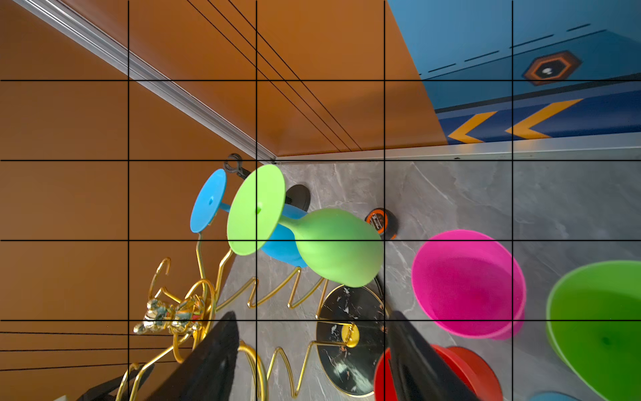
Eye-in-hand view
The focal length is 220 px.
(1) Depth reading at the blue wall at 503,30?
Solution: The blue wall at 503,30 sits about 249 millimetres away.
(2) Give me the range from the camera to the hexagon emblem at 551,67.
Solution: Its depth is about 262 millimetres.
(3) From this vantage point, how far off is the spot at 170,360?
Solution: Roughly 705 millimetres.
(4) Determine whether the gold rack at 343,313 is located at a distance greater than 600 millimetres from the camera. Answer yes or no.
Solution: no
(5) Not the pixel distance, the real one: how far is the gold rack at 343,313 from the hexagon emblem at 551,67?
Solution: 432 millimetres
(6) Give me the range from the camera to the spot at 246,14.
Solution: 349 millimetres, roughly.
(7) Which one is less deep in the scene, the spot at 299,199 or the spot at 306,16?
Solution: the spot at 306,16
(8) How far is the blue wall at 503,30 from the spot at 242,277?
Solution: My estimate is 732 millimetres.
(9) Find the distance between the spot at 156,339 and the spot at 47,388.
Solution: Somewhere around 213 millimetres.
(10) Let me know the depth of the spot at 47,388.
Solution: The depth is 532 millimetres.
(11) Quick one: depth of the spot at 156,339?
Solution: I'd estimate 673 millimetres.
